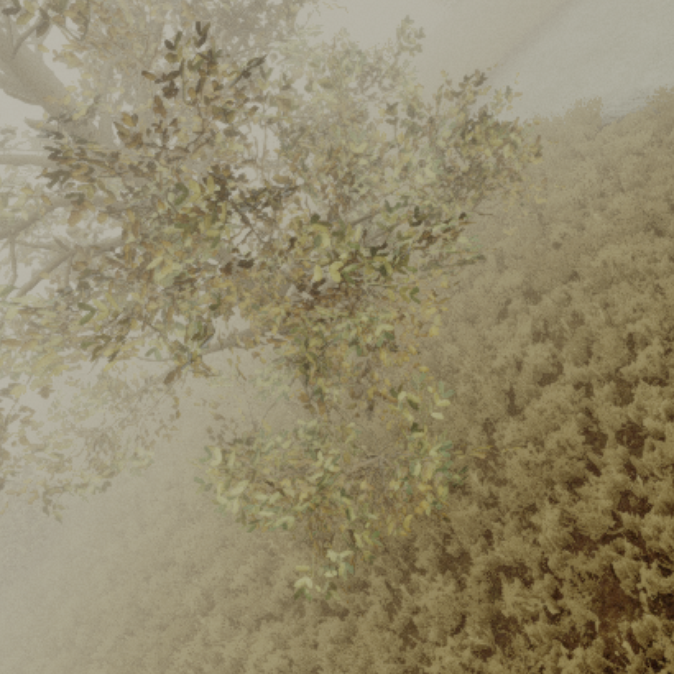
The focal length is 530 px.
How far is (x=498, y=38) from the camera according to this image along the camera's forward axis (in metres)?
24.7

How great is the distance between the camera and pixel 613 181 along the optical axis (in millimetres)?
10601

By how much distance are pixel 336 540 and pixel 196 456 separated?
24.4ft

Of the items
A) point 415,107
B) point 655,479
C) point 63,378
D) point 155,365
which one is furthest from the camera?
point 63,378

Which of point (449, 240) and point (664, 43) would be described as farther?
point (664, 43)

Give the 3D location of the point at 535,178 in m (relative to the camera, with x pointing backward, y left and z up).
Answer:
(-12.89, -5.07, 4.04)

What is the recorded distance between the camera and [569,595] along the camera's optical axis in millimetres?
5810

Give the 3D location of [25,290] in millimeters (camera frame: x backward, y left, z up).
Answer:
(-7327, 4112, 640)

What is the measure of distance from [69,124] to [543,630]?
8.93 meters

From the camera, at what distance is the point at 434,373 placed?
10439 mm

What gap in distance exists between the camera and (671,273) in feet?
26.6

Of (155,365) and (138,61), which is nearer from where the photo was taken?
(138,61)

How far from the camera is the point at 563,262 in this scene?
961cm

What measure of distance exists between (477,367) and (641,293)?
2963 mm

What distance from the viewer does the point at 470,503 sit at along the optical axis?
7635 mm

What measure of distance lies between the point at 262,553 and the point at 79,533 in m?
8.99

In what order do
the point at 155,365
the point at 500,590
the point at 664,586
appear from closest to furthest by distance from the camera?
the point at 664,586, the point at 500,590, the point at 155,365

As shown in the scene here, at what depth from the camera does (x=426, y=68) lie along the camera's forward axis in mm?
30847

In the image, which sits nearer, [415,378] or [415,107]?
[415,378]

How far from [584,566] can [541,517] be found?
2.70ft

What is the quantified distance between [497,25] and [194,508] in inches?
1075

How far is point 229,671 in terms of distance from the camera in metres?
8.87

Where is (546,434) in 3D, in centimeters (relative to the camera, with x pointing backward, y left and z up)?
(-761, -312, -144)
